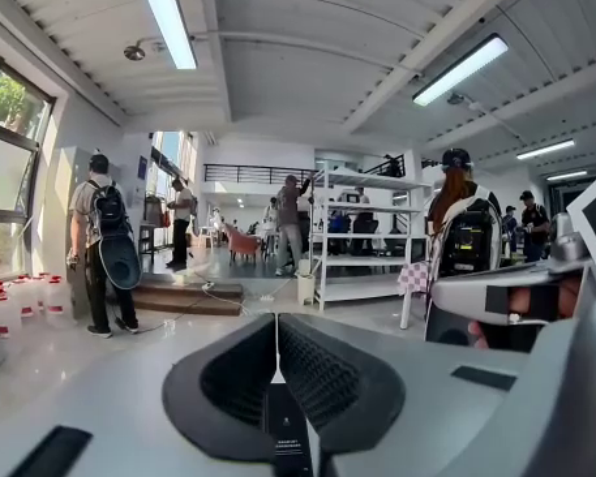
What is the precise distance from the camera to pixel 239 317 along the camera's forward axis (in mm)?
2217

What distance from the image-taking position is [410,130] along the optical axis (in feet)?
10.373

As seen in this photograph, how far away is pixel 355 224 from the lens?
350.4 centimetres

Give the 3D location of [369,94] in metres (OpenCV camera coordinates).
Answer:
(1.024, -1.929, 2.222)

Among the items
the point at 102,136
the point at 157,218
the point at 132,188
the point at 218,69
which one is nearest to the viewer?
the point at 218,69

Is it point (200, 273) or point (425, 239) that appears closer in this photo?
point (425, 239)

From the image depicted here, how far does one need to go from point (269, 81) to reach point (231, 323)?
2.956m

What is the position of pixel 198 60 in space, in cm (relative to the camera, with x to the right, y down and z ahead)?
(-105.2, -195.7, 149.2)

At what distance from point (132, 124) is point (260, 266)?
358.2cm

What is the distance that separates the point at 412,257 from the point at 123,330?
9.566 feet

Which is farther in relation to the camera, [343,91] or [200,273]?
[200,273]

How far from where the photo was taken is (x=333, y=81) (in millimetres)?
2013

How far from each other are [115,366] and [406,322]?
9.072 feet

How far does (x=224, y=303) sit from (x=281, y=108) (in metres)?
2.944

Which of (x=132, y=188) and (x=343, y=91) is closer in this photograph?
(x=343, y=91)

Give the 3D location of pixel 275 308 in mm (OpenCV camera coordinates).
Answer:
(-289, 951, 2599)

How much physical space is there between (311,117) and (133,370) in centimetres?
385.3

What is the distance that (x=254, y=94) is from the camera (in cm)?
225.4

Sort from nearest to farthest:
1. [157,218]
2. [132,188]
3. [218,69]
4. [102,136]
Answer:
1. [218,69]
2. [102,136]
3. [132,188]
4. [157,218]

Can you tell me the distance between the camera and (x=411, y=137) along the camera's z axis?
341.0 centimetres

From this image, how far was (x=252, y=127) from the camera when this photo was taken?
2.752 meters

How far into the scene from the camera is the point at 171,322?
1842 millimetres

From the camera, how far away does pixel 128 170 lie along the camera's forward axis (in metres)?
2.704
